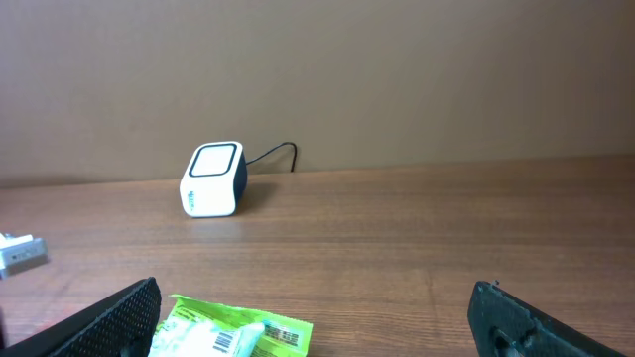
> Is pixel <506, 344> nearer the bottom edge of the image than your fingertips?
Yes
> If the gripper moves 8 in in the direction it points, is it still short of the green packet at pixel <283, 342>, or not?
No
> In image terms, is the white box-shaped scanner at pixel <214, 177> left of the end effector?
Yes
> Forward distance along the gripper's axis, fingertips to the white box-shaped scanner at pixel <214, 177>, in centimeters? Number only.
38.6
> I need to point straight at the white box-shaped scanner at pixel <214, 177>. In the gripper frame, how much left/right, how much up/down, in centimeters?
15.9 left and 13.7 down
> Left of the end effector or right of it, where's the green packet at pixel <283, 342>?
left
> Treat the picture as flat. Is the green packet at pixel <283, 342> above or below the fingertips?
Below
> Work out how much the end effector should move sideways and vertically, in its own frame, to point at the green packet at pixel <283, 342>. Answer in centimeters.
2.7 left and 16.3 down
